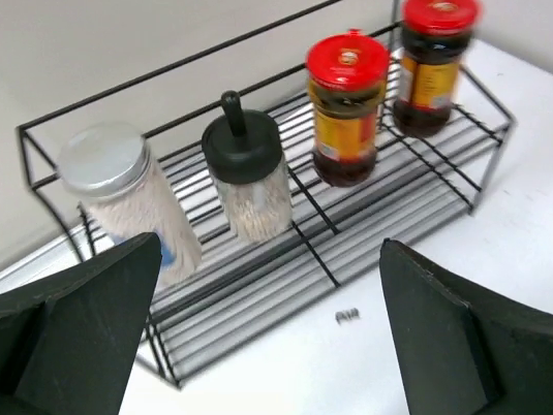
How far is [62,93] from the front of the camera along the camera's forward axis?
481 millimetres

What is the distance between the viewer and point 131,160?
0.261m

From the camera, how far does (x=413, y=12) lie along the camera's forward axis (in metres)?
0.345

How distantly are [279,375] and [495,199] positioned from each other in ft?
1.208

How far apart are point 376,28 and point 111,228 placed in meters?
0.651

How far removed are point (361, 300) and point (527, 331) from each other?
17.35 inches

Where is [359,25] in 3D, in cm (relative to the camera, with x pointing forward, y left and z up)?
(71.1, -14.7, 32.5)

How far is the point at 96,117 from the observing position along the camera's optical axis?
52.8 centimetres

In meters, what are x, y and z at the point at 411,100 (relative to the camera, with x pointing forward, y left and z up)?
(0.401, -0.136, 0.107)

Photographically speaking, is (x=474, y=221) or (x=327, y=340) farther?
(x=474, y=221)

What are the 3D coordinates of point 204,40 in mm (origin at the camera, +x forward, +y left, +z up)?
(548, 98, 227)

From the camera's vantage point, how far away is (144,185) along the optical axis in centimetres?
27.3

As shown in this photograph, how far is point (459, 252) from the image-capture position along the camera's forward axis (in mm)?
508

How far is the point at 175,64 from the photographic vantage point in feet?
1.289

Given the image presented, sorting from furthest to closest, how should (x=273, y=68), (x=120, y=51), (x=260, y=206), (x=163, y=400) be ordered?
(x=273, y=68) > (x=120, y=51) > (x=163, y=400) > (x=260, y=206)

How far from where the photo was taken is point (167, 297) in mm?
517

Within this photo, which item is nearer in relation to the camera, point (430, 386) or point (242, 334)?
point (430, 386)

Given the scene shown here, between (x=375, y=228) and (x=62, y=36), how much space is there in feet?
1.432

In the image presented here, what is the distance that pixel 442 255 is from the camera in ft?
1.670

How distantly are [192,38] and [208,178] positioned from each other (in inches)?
7.94

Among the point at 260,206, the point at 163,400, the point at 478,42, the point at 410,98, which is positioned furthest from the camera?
the point at 478,42

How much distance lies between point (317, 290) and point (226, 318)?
11.5 cm
